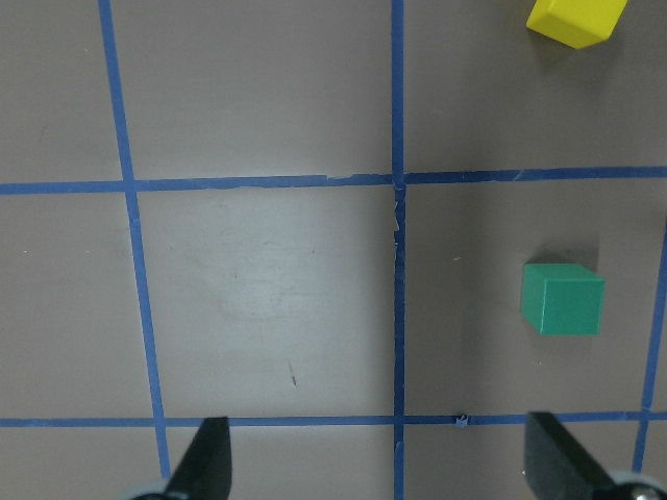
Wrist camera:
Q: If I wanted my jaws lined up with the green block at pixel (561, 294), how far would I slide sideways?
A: Should be 6.6 inches to the right.
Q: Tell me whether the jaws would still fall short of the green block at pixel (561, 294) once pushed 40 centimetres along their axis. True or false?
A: false
